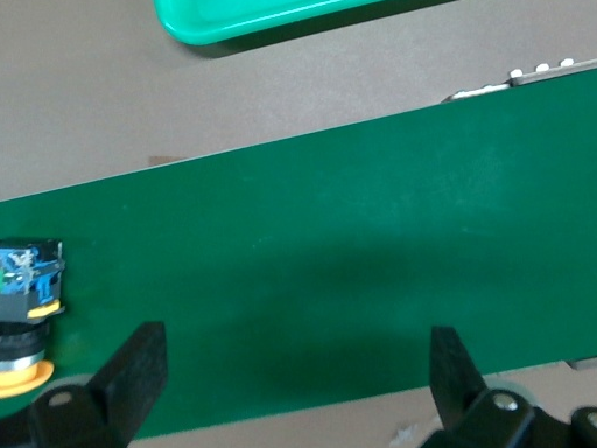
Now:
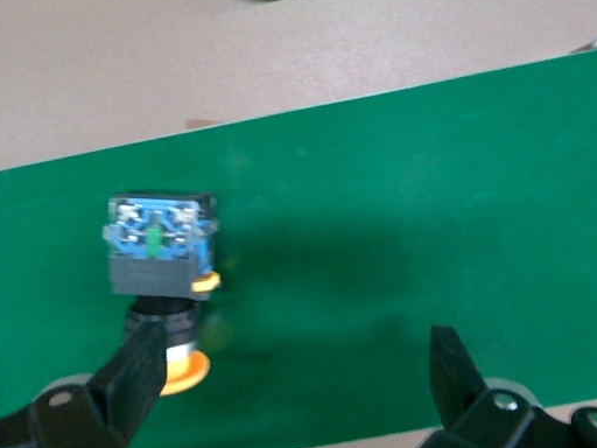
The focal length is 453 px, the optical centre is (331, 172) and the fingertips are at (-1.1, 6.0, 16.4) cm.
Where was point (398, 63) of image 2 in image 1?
[321, 107]
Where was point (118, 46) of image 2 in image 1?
[92, 96]
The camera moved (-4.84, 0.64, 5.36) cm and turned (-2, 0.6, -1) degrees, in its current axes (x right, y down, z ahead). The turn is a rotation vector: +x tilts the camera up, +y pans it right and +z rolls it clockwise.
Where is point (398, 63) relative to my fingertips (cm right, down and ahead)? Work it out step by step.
Match in image 1: (321, 107)
Lens distortion: small
Corrected for the turn = (321, 107) rotated by (2, -0.6, 1) degrees = (317, 91)
Parallax in x = 317 - 398 = -81 px
Pixels from centre = 317 - 331 = -14 px
Depth = (focal length × move right - pixels from centre × move ahead) / parallax = (453 × (-4.84) - (-14) × 5.36) / (-81) = (-2192.52 - (-75.04)) / (-81) = -2117.48 / (-81) = 26.1 cm
Right of the camera = (x - centre x) × depth / focal length = (398 - 331) × 26.1 / 453 = 3.9 cm
Down from the camera = (y - centre y) × depth / focal length = (63 - 172) × 26.1 / 453 = -6.3 cm
Offset = (right, down, depth) - fingertips = (3.9, -6.3, 26.1) - (-1.1, 6.0, 16.4) = (5.0, -12.3, 9.7) cm
If I closed now, would that point be between the fingertips? no
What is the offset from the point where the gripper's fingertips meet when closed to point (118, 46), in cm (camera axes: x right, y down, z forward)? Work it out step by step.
Match in image 1: (92, 96)
Lens distortion: small
Corrected for the turn = (92, 96) rotated by (2, -0.6, 1) degrees = (86, 75)
Parallax in x = 86 - 118 = -32 px
Pixels from centre = 86 - 331 = -245 px
Depth = (focal length × move right - pixels from centre × move ahead) / parallax = (453 × (-4.84) - (-245) × 5.36) / (-32) = (-2192.52 - (-1313.2)) / (-32) = -879.32 / (-32) = 27.5 cm
Right of the camera ≈ -13.1 cm
Down from the camera ≈ -7.7 cm
Offset = (right, down, depth) - fingertips = (-13.1, -7.7, 27.5) - (-1.1, 6.0, 16.4) = (-12.0, -13.7, 11.1) cm
If I closed now, would that point be between the fingertips? no
